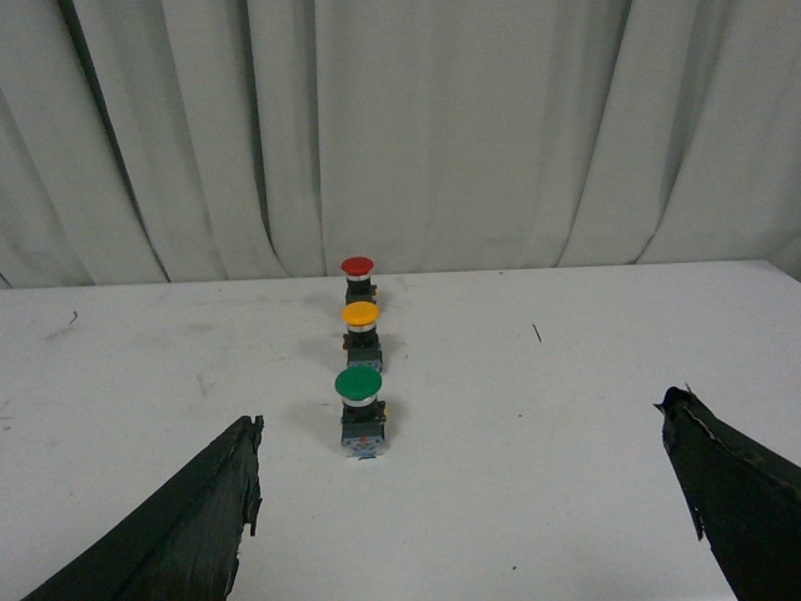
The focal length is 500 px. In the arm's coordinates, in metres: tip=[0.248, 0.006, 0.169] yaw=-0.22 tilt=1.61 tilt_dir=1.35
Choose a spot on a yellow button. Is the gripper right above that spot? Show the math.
Yellow button: pixel (359, 313)
Going straight down, the gripper lands: below the image
Error right in the image ≈ -0.054 m
Error up in the image ≈ 0.352 m
Image right, in the arm's axes = (cos(yaw), sin(yaw)) = (cos(-0.22), sin(-0.22)) = (0.976, -0.218)
Image up, in the arm's axes = (-sin(yaw), cos(yaw)) = (0.218, 0.976)
Move = error right × image right + error up × image up = -0.054 × (0.976, -0.218) + 0.352 × (0.218, 0.976) = (0.024, 0.355) m
Goal = tip + move = (0.248, 0.006) + (0.024, 0.355) = (0.272, 0.361) m
Length of the move = √(0.024² + 0.355²) = 0.356 m
Lined up (within 0.02 m)? 0.356 ≥ 0.02, so no
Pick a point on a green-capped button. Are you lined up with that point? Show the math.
Green-capped button: pixel (357, 382)
Going straight down, the gripper lands: below the image
Error right in the image ≈ -0.050 m
Error up in the image ≈ 0.255 m
Image right, in the arm's axes = (cos(yaw), sin(yaw)) = (cos(-0.22), sin(-0.22)) = (0.976, -0.218)
Image up, in the arm's axes = (-sin(yaw), cos(yaw)) = (0.218, 0.976)
Move = error right × image right + error up × image up = -0.050 × (0.976, -0.218) + 0.255 × (0.218, 0.976) = (0.007, 0.260) m
Goal = tip + move = (0.248, 0.006) + (0.007, 0.260) = (0.255, 0.266) m
Length of the move = √(0.007² + 0.260²) = 0.260 m
Lined up (within 0.02 m)? 0.260 ≥ 0.02, so no
